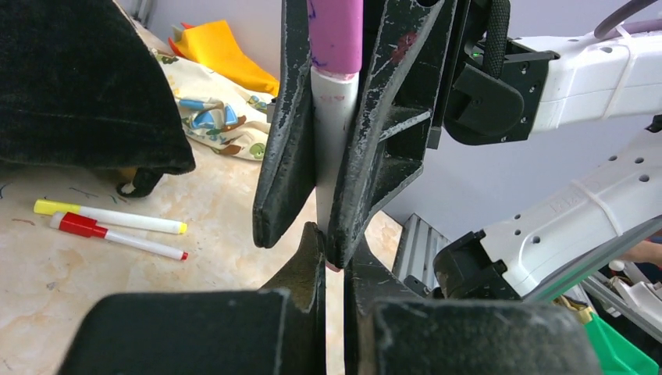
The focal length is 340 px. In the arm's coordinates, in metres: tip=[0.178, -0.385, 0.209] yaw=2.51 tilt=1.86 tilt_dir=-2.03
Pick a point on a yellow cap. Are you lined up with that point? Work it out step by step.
Yellow cap: pixel (47, 207)
Going straight down, the gripper lands at: (336, 231)
Error right in the image ≈ -0.176 m
Error up in the image ≈ 0.114 m
Image right, in the arm's axes = (cos(yaw), sin(yaw)) = (cos(2.51), sin(2.51)) = (-0.807, 0.590)
Image up, in the arm's axes = (-sin(yaw), cos(yaw)) = (-0.590, -0.807)
Move = error right × image right + error up × image up = -0.176 × (-0.807, 0.590) + 0.114 × (-0.590, -0.807) = (0.075, -0.196) m
Target = tip + move = (0.178, -0.385) + (0.075, -0.196) = (0.253, -0.581) m
Distance to move = √(0.075² + (-0.196)²) = 0.210 m
Lined up (within 0.02 m)? 0.210 ≥ 0.02, so no
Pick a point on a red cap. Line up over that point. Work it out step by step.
Red cap: pixel (76, 225)
Going straight down, the gripper lands at: (336, 231)
Error right in the image ≈ -0.149 m
Error up in the image ≈ 0.107 m
Image right, in the arm's axes = (cos(yaw), sin(yaw)) = (cos(2.51), sin(2.51)) = (-0.807, 0.590)
Image up, in the arm's axes = (-sin(yaw), cos(yaw)) = (-0.590, -0.807)
Move = error right × image right + error up × image up = -0.149 × (-0.807, 0.590) + 0.107 × (-0.590, -0.807) = (0.057, -0.174) m
Target = tip + move = (0.178, -0.385) + (0.057, -0.174) = (0.235, -0.559) m
Distance to move = √(0.057² + (-0.174)²) = 0.183 m
Lined up before the move (within 0.02 m)? 0.183 ≥ 0.02, so no
